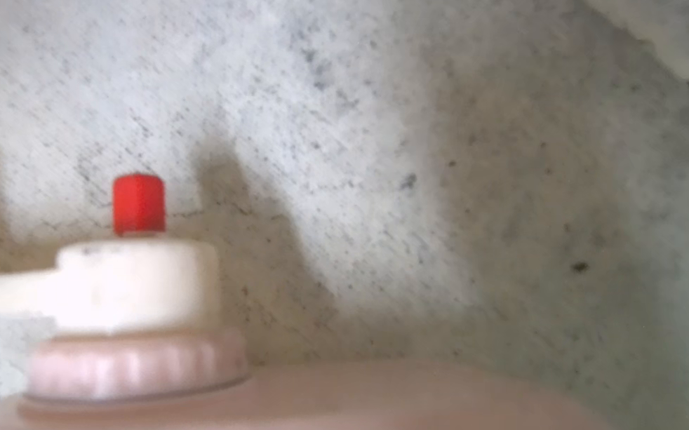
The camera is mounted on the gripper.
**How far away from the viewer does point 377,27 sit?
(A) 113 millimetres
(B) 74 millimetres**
(A) 113 millimetres

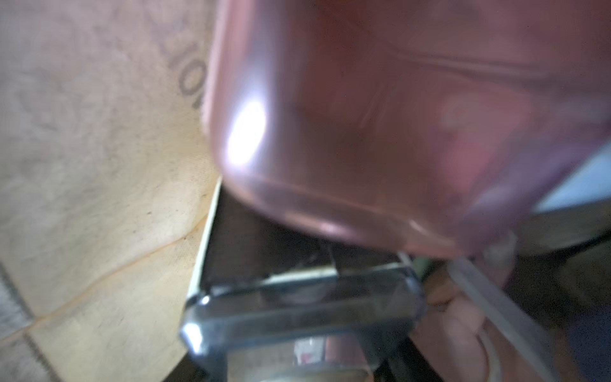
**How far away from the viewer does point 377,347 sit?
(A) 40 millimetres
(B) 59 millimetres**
(B) 59 millimetres

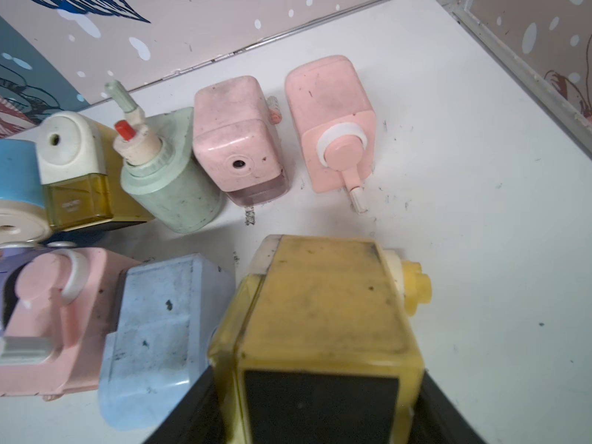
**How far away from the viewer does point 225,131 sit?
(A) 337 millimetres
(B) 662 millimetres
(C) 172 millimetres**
(C) 172 millimetres

